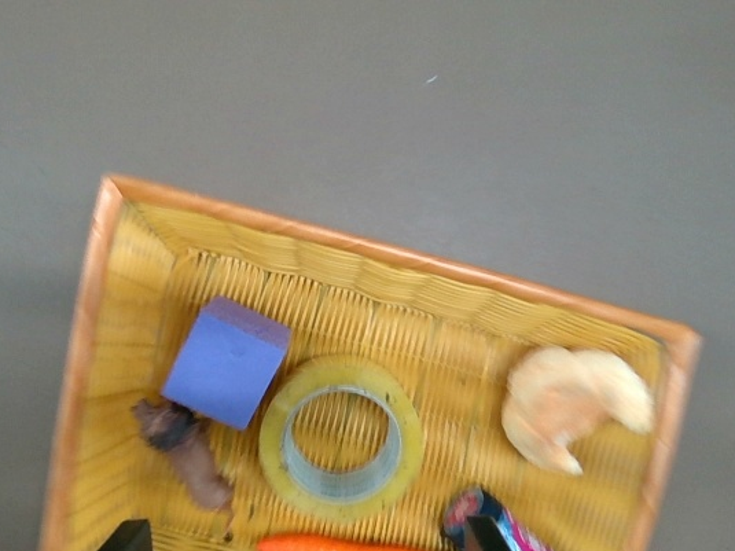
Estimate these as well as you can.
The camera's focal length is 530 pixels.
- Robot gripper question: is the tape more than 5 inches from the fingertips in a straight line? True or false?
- True.
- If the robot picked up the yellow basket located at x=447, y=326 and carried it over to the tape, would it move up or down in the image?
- Down.
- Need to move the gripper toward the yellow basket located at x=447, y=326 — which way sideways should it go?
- Right.
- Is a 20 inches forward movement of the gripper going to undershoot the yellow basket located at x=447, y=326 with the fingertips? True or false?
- False.
